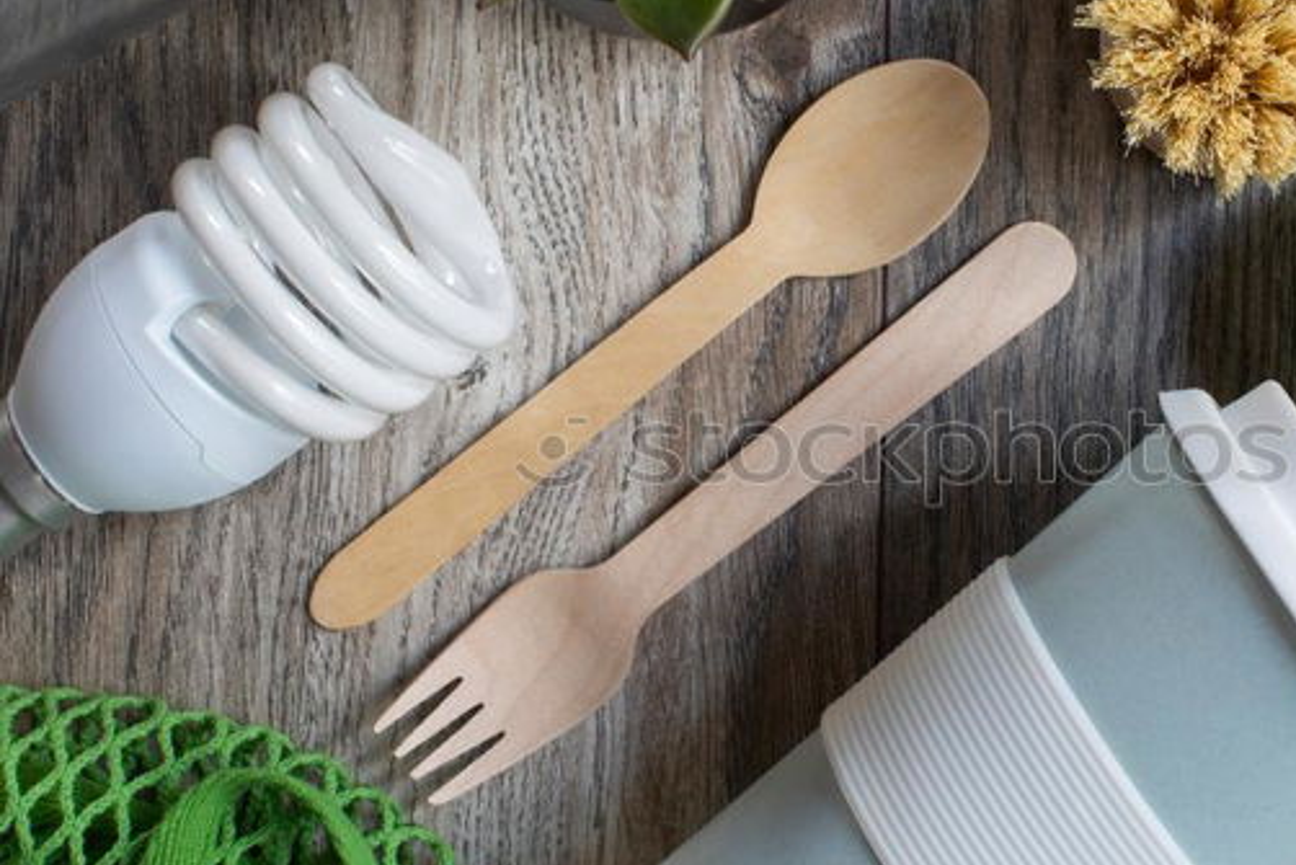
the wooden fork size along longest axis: 16.6 cm.
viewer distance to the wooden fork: 53.0 cm.
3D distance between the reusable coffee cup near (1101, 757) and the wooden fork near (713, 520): 10.6 cm.
